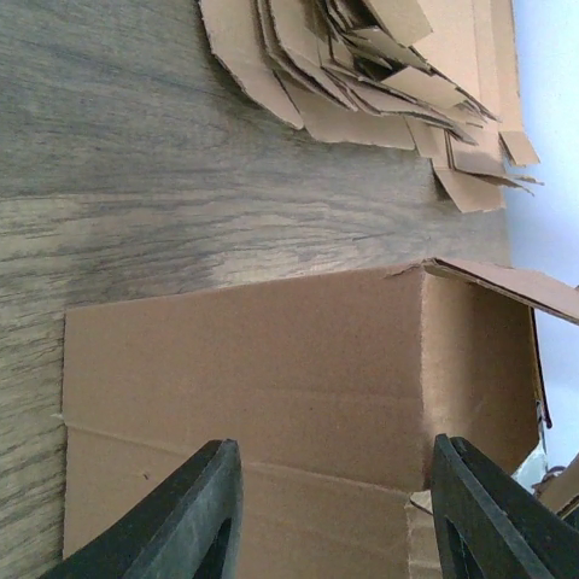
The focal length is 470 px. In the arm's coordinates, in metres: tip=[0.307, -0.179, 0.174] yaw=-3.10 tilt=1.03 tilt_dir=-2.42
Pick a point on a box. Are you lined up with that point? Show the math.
Box: pixel (335, 374)
Spot straight below the gripper: (21, 412)
Offset right in the image ≈ 0.019 m
Offset up in the image ≈ 0.018 m
Image right, in the arm's axes = (cos(yaw), sin(yaw)) = (cos(-3.10), sin(-3.10)) = (-0.999, -0.042)
Image up, in the arm's axes = (-sin(yaw), cos(yaw)) = (0.042, -0.999)
Move = offset right * image right + offset up * image up = 0.019 * (-0.999, -0.042) + 0.018 * (0.042, -0.999) = (-0.018, -0.019) m
Target = tip + move = (0.307, -0.179) + (-0.018, -0.019) = (0.289, -0.198) m
Length of the move = sqrt((-0.018)^2 + (-0.019)^2) = 0.026 m
Lined up (within 0.02 m)? 0.026 >= 0.02, so no
